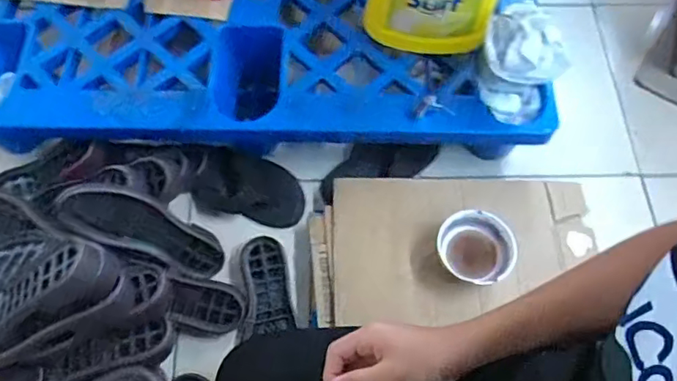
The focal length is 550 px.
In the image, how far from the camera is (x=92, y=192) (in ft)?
2.516

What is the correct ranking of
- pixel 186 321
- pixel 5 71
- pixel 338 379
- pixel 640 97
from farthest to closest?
pixel 640 97 > pixel 5 71 > pixel 186 321 > pixel 338 379

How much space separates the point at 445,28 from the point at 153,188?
0.512 meters

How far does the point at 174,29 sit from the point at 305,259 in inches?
17.71

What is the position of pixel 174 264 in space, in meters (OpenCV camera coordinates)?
(-0.251, 0.113, 0.847)

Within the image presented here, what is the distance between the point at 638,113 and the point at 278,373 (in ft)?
2.630

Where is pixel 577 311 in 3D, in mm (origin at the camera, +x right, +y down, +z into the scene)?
(210, 106, 485)

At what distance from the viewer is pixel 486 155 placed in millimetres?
993

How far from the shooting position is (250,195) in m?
0.951

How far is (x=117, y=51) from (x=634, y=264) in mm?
832

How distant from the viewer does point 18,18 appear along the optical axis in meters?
0.953

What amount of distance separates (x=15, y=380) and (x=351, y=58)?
0.677 m

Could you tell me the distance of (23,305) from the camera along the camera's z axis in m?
0.645

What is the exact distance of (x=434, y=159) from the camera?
39.28 inches

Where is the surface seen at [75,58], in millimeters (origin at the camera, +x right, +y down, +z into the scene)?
(-433, -216, 909)

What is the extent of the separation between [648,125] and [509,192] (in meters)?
0.311

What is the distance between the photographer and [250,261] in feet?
2.947

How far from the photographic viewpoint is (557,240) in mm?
879

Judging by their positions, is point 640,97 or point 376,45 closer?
point 376,45

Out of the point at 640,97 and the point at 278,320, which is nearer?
the point at 278,320

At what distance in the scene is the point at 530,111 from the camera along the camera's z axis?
2.956 feet

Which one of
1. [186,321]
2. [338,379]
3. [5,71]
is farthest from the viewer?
[5,71]

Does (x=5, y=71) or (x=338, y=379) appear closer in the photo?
(x=338, y=379)
